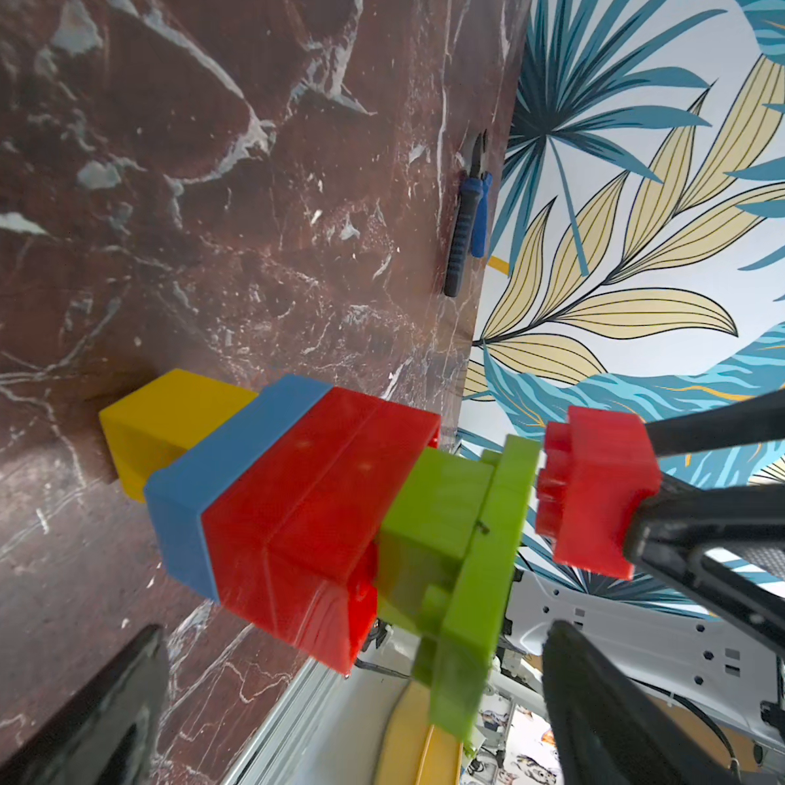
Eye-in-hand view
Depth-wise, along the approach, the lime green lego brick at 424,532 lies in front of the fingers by 1 cm.
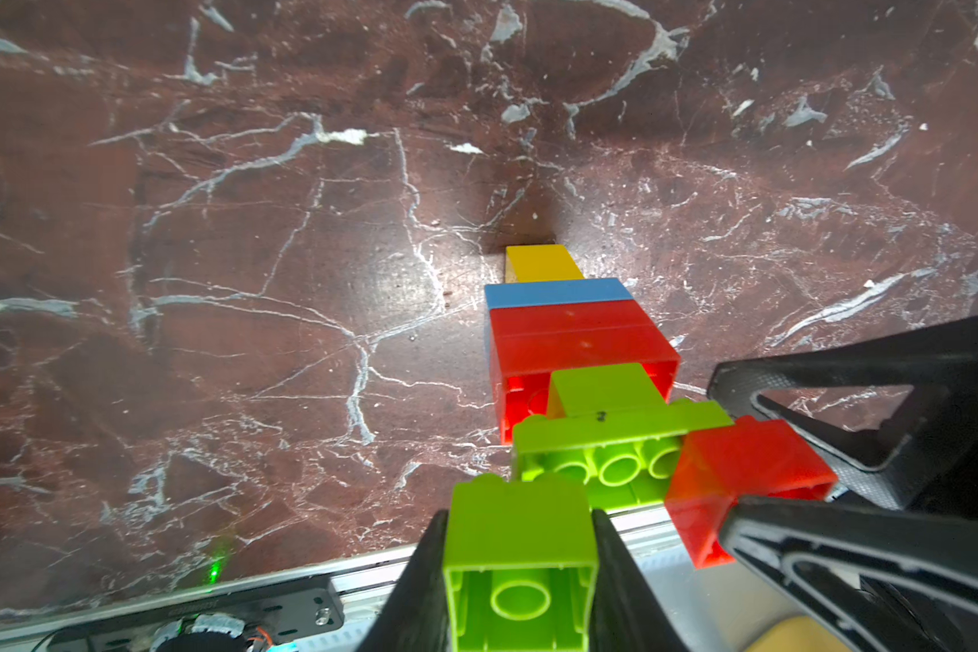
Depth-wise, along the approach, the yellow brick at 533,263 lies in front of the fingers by 12 cm.
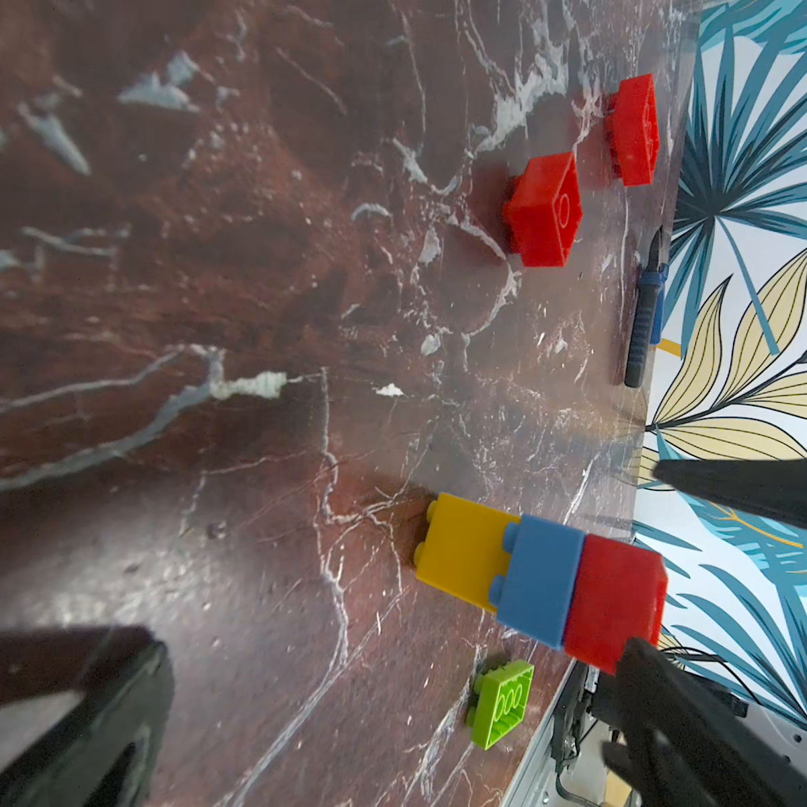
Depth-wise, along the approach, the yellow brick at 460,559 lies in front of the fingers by 6 cm.
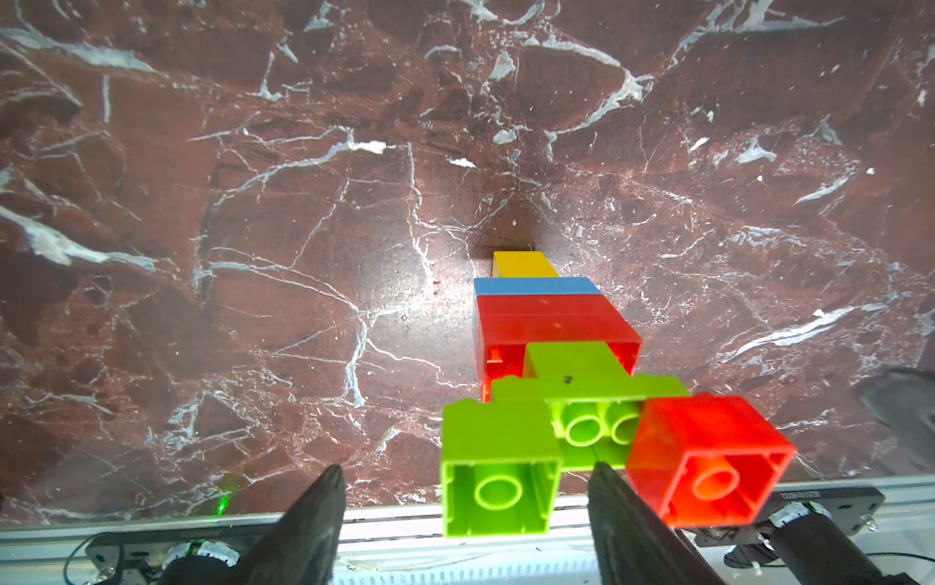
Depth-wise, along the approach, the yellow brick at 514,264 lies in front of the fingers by 12 cm.
